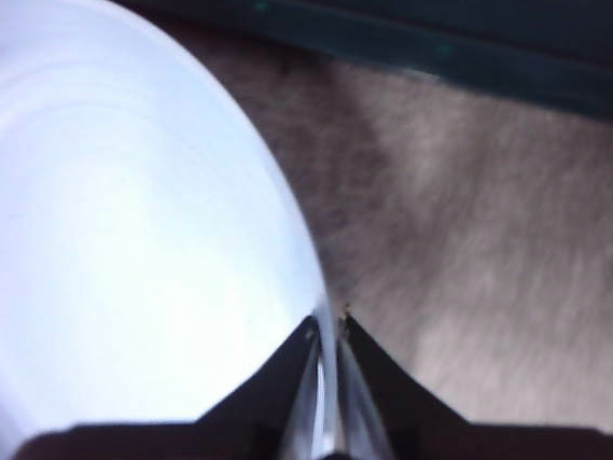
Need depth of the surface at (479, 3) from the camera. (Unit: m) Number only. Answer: 0.10
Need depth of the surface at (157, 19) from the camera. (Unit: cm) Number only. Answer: 13
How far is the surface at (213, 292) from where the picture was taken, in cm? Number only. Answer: 15
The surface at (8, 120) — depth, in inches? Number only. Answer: 6
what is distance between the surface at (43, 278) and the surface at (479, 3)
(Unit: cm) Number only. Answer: 16
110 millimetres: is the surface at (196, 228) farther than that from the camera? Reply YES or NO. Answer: YES
